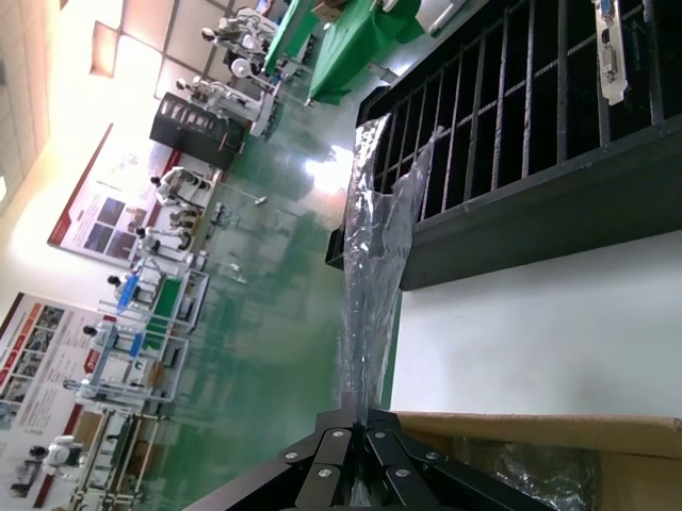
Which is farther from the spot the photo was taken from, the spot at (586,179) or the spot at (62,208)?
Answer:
spot at (62,208)
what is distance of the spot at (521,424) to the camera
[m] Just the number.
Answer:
0.31
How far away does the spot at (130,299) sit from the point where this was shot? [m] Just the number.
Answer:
5.78
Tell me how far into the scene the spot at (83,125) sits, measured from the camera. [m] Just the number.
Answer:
6.98
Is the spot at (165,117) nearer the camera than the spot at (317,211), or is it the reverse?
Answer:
spot at (317,211)
